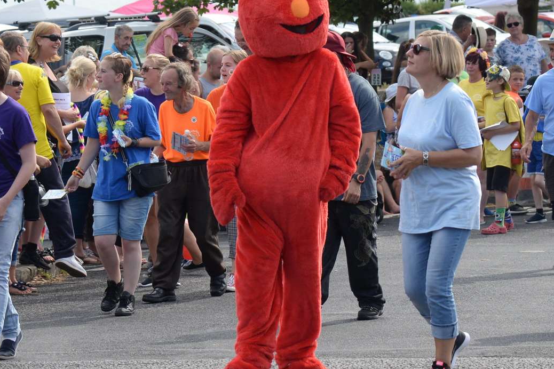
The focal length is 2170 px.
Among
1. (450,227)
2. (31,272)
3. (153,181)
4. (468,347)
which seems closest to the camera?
(450,227)

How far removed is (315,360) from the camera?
1143cm

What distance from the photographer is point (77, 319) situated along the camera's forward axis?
1568cm

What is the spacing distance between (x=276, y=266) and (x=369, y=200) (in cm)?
369

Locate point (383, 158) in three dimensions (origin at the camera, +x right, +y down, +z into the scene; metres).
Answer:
(0.60, -0.14, 12.17)

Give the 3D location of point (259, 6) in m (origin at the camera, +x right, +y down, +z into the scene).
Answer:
(-0.09, -0.95, 11.50)

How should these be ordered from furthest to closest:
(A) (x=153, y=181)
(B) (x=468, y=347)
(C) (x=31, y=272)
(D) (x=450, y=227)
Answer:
1. (C) (x=31, y=272)
2. (A) (x=153, y=181)
3. (B) (x=468, y=347)
4. (D) (x=450, y=227)

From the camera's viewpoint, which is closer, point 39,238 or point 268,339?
point 268,339

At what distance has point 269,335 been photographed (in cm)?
1129

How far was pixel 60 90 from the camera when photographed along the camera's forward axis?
19.6m

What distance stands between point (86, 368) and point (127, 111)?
4.08 metres

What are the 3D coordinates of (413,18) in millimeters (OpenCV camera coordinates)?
(3660, -4462, 58284)

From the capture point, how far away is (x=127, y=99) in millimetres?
15893

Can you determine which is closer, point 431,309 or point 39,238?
point 431,309

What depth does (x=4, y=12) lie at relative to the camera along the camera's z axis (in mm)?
58928

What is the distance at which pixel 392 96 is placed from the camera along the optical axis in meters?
24.2

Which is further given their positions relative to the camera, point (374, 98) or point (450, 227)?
point (374, 98)

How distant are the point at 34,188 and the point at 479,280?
474 centimetres

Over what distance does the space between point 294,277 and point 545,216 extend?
13.9m

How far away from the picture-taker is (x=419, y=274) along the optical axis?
11116 mm

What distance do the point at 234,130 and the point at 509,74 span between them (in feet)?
40.2

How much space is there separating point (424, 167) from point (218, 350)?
268 cm

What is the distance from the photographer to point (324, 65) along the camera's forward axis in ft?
37.7
